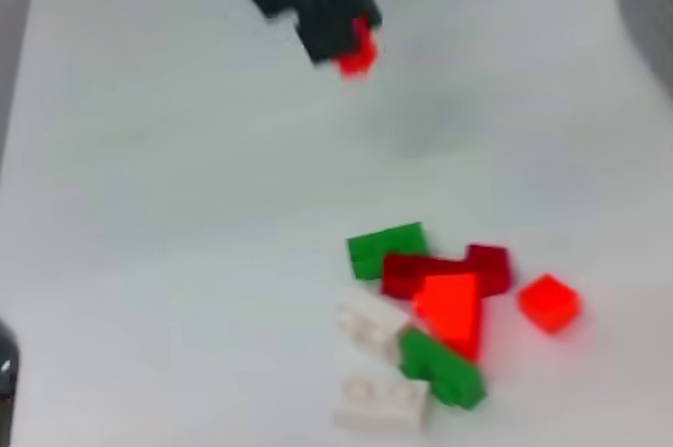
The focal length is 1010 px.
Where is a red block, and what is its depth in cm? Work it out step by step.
Pixel: (550, 302)
Endpoints: (531, 283), (570, 322)
Size in pixels = sqrt((570 - 531)^2 + (322 - 283)^2) = 55 px
Actual size: about 1.9 cm
Depth = focal length * actual size / size in pixels = 1010 * 1.9 / 55 = 34.9 cm
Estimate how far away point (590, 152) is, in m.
0.43
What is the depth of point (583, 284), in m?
0.38
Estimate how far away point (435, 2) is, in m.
0.56
